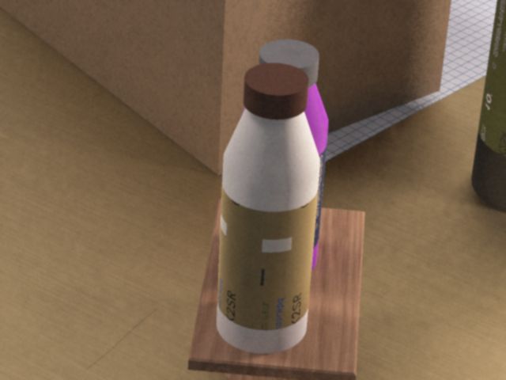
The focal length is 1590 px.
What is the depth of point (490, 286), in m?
0.964
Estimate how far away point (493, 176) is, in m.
1.025
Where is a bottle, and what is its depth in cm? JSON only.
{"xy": [268, 214], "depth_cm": 75.2}
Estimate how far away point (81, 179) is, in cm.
104.0
